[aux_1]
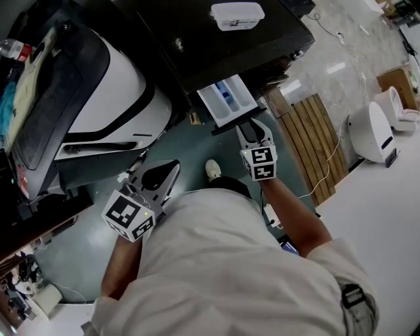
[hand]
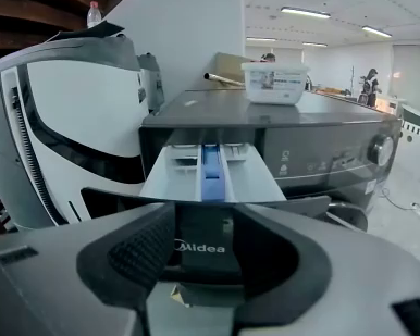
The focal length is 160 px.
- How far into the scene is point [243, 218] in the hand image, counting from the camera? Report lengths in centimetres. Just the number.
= 10.5
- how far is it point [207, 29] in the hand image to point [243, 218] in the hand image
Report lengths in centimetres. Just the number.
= 169.0
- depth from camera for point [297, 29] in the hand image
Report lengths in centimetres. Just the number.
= 334.3
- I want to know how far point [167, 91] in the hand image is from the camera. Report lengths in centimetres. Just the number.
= 145.9
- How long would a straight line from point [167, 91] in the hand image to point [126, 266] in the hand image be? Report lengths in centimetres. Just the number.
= 163.7
